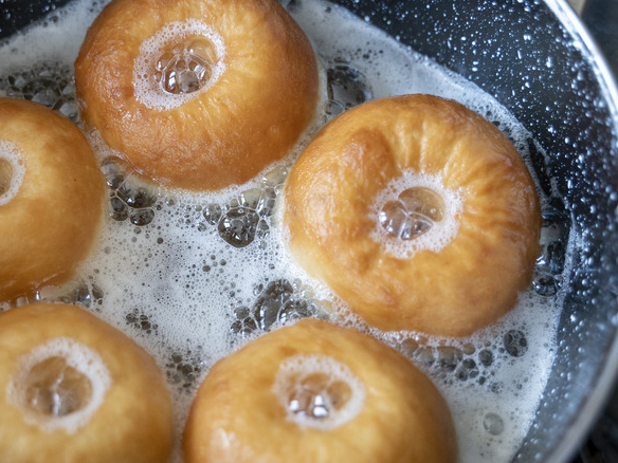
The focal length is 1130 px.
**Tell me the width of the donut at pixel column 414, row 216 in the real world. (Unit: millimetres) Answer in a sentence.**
The donut at pixel column 414, row 216 measures 83 mm across.

